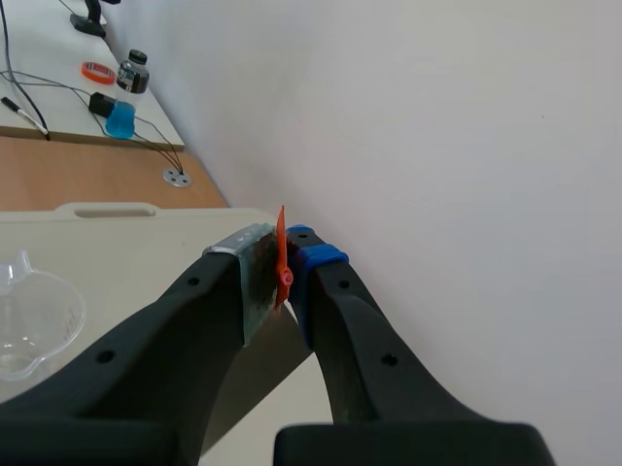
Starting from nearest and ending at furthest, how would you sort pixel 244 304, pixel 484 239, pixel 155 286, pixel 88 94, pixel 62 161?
pixel 244 304 < pixel 155 286 < pixel 484 239 < pixel 62 161 < pixel 88 94

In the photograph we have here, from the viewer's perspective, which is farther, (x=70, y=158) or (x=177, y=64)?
(x=177, y=64)

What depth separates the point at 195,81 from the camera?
1064 mm

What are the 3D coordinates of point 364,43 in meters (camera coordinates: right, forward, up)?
(0.086, 0.678, 0.337)

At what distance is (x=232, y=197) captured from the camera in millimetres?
1015

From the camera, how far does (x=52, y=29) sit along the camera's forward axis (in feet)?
3.960

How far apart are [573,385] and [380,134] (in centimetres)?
48.5

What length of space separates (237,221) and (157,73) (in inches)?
33.28

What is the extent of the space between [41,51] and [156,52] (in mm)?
312

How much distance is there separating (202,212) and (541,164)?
498 mm

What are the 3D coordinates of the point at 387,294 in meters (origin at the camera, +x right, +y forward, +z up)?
(0.131, 0.711, -0.119)

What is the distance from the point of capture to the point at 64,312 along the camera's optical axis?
30.9cm

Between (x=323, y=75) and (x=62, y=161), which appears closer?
(x=323, y=75)

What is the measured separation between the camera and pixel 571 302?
0.511 metres

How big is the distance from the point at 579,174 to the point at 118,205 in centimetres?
62.4

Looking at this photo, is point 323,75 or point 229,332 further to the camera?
point 323,75

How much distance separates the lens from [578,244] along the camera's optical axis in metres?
0.498

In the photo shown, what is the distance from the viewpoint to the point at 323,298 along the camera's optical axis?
9.2 cm

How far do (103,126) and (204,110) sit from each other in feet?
0.857

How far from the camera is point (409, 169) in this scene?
0.652 meters

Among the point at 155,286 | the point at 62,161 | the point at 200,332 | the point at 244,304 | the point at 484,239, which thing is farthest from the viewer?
the point at 62,161

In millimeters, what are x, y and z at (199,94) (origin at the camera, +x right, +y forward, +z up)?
(-328, 1057, 381)

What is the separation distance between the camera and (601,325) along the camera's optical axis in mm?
491
